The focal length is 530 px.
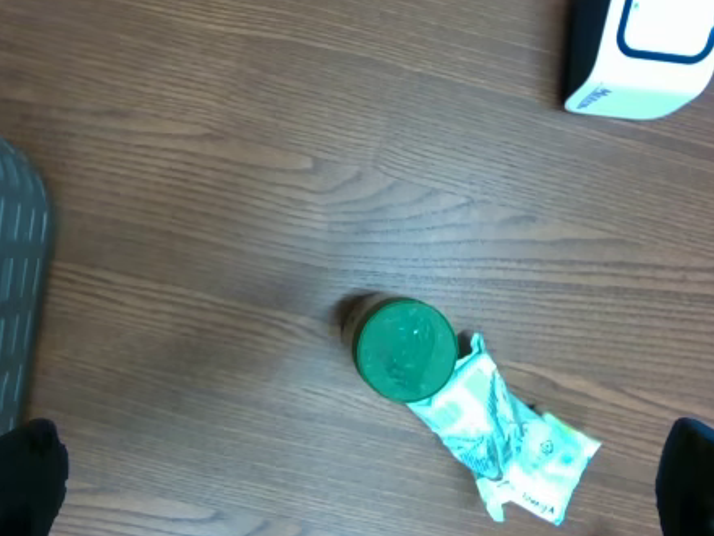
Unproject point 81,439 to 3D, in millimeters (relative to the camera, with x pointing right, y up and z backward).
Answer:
(-210, -131, -391)

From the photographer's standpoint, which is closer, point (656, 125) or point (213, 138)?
point (213, 138)

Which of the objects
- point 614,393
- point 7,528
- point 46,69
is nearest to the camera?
point 7,528

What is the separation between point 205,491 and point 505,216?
322mm

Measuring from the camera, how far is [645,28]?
0.375m

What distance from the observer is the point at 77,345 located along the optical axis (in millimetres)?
391

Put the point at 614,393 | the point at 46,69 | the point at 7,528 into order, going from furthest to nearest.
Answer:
the point at 614,393
the point at 46,69
the point at 7,528

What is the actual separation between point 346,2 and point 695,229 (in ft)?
1.132

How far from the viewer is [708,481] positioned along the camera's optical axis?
0.083m

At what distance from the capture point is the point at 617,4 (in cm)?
37.0

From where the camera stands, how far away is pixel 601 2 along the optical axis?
0.388 meters

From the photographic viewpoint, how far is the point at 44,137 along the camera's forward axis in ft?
1.273

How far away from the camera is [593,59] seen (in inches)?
15.33

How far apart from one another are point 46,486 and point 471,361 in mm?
338

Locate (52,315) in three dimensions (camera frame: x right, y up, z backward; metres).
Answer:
(-0.232, -0.036, -0.389)

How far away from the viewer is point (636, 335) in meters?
0.448

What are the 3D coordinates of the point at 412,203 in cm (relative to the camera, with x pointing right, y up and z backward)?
(4.4, 5.1, -42.4)

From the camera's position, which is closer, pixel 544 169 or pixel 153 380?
pixel 153 380

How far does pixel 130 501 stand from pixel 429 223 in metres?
0.317

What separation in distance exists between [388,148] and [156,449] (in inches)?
11.66

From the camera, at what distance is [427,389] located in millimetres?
338

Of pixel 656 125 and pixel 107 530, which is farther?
pixel 656 125

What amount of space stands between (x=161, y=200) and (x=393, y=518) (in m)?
0.310
